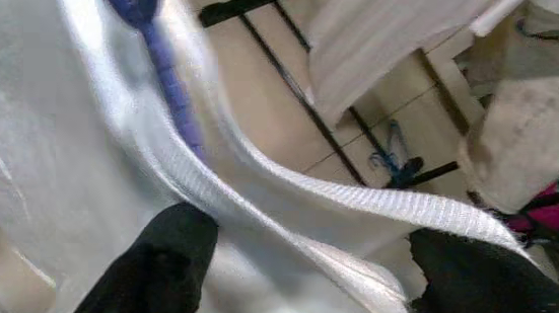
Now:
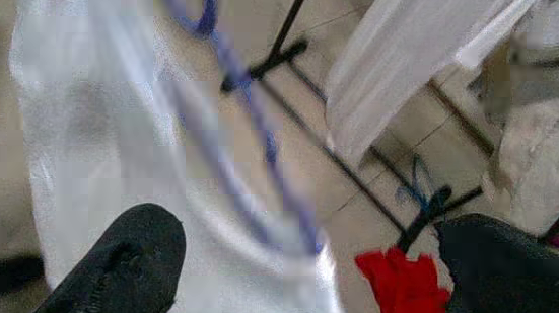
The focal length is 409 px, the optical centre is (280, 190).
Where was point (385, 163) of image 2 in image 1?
[362, 126]
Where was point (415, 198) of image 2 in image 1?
[388, 165]
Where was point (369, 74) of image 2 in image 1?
[362, 26]
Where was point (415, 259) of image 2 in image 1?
hidden
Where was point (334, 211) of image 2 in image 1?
[305, 168]
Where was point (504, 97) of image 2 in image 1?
[499, 69]
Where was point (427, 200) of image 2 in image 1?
[399, 168]
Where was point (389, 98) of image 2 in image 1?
[379, 55]
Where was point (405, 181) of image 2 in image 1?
[380, 147]
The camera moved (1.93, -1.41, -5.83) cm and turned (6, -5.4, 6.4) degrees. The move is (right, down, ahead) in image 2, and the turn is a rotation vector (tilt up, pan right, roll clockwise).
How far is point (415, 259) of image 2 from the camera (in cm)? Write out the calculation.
Same point in image 1: hidden, so can't triangulate
Estimated depth ≈ 113.4 cm
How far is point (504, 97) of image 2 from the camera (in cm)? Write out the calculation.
Same point in image 1: (499, 69)
Lens distortion: small
With the camera's turn undone = (499, 69) rotated by (-6, 5.4, -6.4) degrees = (531, 83)
Parallax in x = 531 - 504 = 27 px
Pixels from centre = 531 - 280 = 251 px
Depth = (focal length × move right - pixels from centre × move ahead) / parallax = (409 × 1.93 - 251 × (-5.83)) / 27 = (789.37 - (-1463.33)) / 27 = 2252.7 / 27 = 83.4 cm
